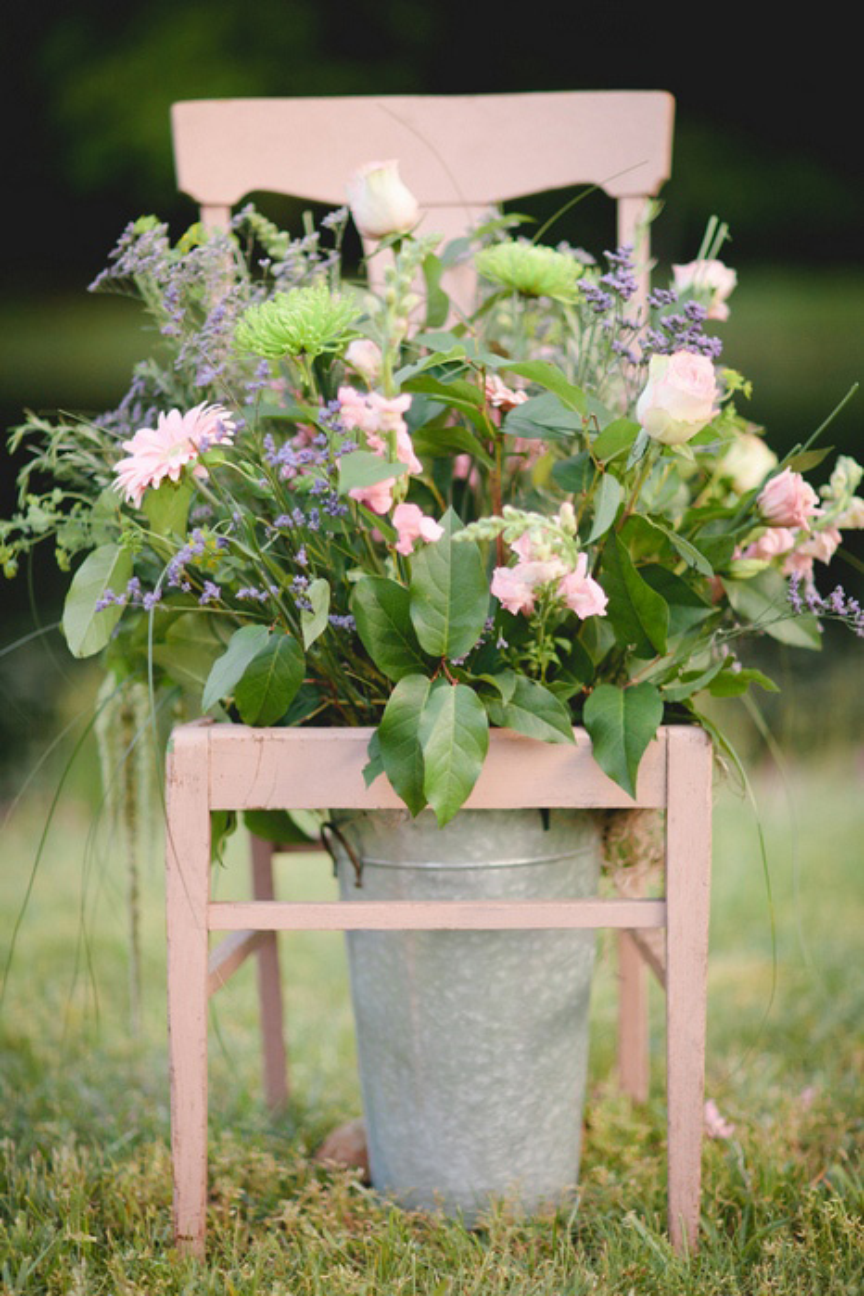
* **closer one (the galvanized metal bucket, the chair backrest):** the galvanized metal bucket
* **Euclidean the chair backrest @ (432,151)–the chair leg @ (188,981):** 0.8 meters
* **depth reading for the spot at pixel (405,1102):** 1.5 meters
